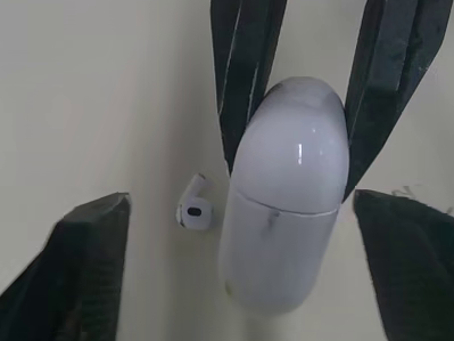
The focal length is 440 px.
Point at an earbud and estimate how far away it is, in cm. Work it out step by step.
Location: (192, 210)
Endpoints: (194, 176), (194, 229)
Size in pixels = 229 - 176 = 53 px
Actual size: about 2.6 cm
Depth = focal length * actual size / size in pixels = 440 * 2.6 / 53 = 21.6 cm
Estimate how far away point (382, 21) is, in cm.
8.9
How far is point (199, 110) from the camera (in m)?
0.246
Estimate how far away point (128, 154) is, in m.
0.232
